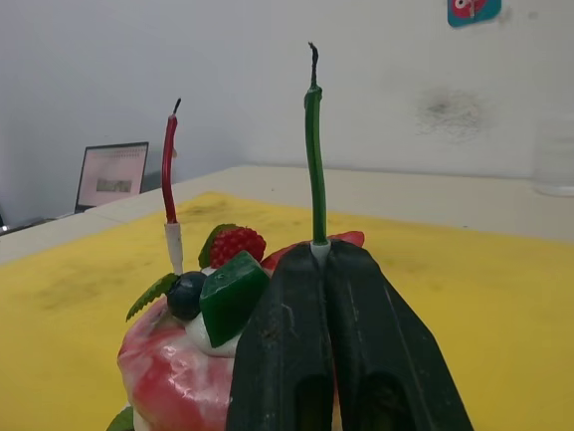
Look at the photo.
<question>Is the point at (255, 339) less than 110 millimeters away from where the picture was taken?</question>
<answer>Yes.</answer>
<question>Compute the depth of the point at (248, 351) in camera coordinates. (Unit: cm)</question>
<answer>Roughly 6.4 centimeters.</answer>
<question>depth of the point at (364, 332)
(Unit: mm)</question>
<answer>Roughly 64 millimeters.</answer>
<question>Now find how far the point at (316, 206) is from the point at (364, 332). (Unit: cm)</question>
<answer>Roughly 4.4 centimeters.</answer>
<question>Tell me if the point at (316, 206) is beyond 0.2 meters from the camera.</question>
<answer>No.</answer>
